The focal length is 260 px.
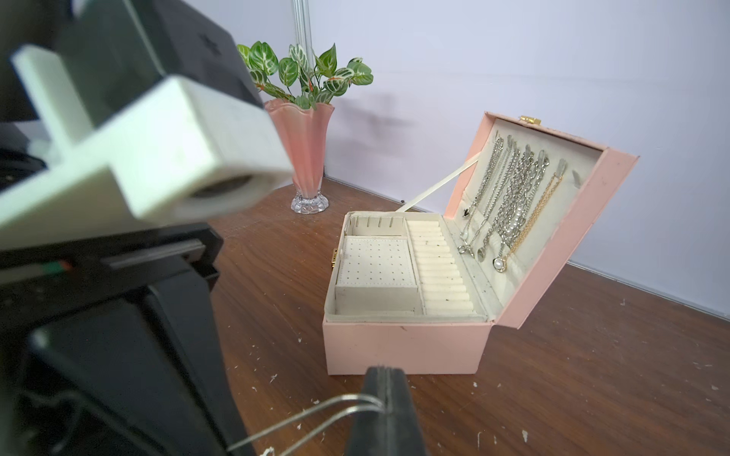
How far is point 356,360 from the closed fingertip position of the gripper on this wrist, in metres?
0.210

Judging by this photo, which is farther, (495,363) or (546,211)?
(495,363)

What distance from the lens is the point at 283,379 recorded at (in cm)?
29.1

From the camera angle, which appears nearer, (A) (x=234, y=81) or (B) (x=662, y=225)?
(A) (x=234, y=81)

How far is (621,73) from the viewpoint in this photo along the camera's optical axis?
389mm

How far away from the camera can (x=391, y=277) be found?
0.324 metres

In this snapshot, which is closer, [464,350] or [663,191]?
[464,350]

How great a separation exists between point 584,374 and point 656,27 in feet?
1.479

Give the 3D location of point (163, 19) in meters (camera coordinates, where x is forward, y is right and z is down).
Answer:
(0.058, -0.048, -0.045)

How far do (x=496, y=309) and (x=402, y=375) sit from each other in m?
0.226

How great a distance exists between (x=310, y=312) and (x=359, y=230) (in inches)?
6.12

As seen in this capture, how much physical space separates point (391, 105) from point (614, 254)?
1.836ft

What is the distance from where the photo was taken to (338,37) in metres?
0.701

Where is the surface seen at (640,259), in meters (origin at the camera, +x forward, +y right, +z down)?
(0.444, 0.463, 0.049)

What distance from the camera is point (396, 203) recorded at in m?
0.719

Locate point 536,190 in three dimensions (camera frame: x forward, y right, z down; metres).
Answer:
(0.268, 0.170, -0.038)

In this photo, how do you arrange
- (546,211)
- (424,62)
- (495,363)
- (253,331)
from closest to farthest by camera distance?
1. (546,211)
2. (495,363)
3. (253,331)
4. (424,62)

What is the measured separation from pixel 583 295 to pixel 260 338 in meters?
0.505

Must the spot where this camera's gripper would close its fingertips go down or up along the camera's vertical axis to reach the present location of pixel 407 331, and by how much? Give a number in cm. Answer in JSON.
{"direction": "down", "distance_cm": 4.9}

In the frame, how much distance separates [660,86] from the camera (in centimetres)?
36.8

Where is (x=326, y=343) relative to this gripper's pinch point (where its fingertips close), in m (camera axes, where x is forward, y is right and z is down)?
(0.175, -0.051, 0.063)

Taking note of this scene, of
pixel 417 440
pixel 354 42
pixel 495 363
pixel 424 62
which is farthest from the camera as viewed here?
pixel 354 42

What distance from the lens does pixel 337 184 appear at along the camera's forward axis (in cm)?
83.0

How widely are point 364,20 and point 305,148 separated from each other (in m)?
0.357

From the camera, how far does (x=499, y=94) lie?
50.4cm

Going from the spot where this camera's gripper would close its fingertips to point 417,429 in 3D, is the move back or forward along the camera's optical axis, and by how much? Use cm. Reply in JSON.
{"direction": "back", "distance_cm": 2.9}

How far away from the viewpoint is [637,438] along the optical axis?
9.95 inches
